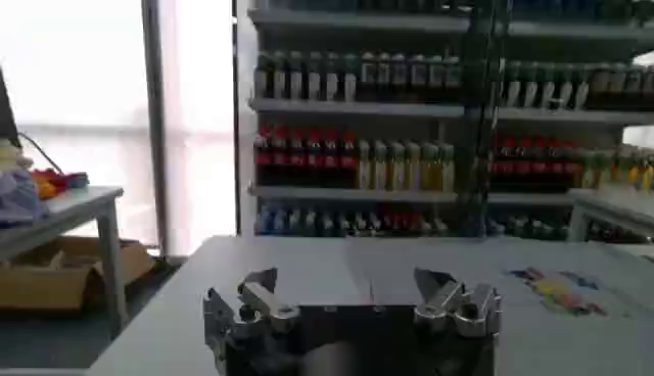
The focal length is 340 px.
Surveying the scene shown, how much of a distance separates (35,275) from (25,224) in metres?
1.216

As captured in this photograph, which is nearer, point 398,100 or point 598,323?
point 598,323

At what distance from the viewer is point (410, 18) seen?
134.0 centimetres

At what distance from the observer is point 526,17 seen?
4.573 ft

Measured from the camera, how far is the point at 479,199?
4.350ft

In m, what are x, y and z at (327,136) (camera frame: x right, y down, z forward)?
(-0.002, -0.241, 1.454)

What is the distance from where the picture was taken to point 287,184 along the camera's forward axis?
1.423 meters

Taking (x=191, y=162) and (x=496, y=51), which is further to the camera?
(x=191, y=162)

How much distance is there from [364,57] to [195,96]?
1080mm

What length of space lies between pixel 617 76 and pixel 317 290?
1.658m

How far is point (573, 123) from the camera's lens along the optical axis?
1712 millimetres

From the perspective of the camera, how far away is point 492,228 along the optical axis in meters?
1.505

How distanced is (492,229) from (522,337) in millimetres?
1212

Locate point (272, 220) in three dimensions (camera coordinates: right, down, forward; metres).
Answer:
(-0.249, 0.124, 1.511)

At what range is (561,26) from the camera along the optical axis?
1366mm

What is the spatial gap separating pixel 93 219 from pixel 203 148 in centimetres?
111.6

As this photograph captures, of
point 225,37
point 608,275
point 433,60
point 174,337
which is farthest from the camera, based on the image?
point 225,37

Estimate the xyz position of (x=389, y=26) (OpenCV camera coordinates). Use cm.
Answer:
(24.7, -66.4, 133.9)

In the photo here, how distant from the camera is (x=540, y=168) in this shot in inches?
56.72

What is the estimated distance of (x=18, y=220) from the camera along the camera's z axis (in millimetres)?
702

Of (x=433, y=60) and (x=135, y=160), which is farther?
(x=135, y=160)

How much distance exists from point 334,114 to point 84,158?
1.549m

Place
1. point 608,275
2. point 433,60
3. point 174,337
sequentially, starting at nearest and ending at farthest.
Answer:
1. point 174,337
2. point 608,275
3. point 433,60
